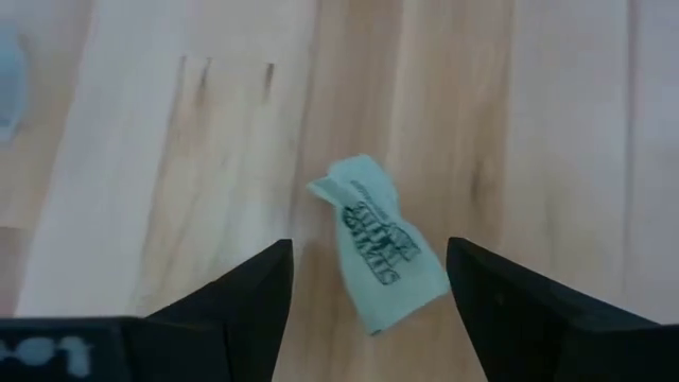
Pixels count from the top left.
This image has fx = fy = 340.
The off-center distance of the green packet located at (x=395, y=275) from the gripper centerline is 0.9 centimetres right.
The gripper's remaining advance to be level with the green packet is 1.1 centimetres.
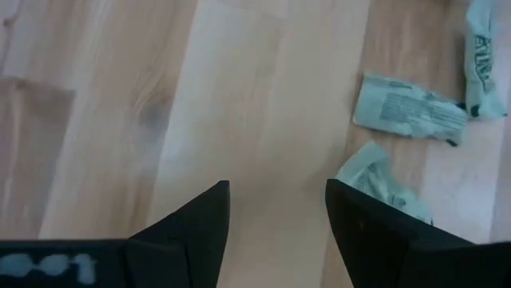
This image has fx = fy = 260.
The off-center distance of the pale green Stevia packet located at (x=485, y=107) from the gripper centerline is 11.7 centimetres right.
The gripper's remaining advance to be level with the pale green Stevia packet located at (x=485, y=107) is 4.6 centimetres.
